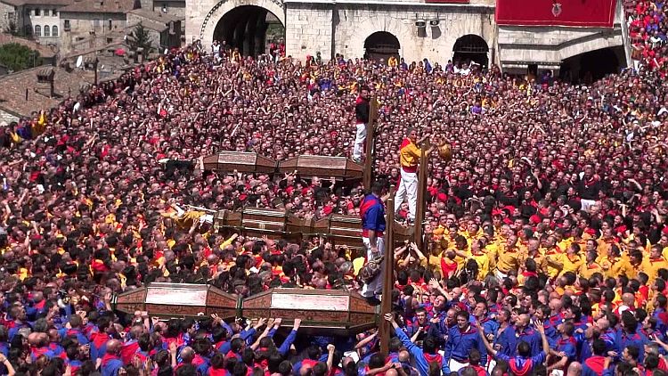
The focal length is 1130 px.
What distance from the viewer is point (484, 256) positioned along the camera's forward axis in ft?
52.8

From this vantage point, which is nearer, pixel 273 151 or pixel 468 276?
pixel 468 276

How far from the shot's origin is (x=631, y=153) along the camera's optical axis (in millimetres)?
23844

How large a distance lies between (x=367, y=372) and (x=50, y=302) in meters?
4.67

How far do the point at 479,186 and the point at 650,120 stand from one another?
9372 mm

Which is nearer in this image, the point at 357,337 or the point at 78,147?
the point at 357,337

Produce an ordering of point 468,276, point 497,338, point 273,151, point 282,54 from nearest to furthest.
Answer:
point 497,338, point 468,276, point 273,151, point 282,54

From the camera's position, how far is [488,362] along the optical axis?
12.7 metres

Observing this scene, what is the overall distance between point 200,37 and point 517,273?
3188cm

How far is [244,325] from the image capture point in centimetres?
1373

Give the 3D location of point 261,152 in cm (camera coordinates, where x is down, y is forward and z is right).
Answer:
(-77, 2488, -160)

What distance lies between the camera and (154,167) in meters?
24.1

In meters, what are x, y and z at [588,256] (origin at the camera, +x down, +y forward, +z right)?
(0.93, 15.41, 3.46)

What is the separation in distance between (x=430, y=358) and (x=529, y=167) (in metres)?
10.4

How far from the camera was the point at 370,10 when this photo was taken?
43156 millimetres

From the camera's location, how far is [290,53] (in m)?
43.5

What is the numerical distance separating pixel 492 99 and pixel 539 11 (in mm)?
8212

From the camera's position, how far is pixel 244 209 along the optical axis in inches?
736

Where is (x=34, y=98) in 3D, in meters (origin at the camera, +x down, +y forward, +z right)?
(-3.45, 43.66, -11.57)

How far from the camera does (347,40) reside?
43562 millimetres

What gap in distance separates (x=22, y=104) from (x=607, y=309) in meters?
33.2

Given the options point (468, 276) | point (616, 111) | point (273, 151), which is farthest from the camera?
point (616, 111)

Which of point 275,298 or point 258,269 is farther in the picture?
point 258,269
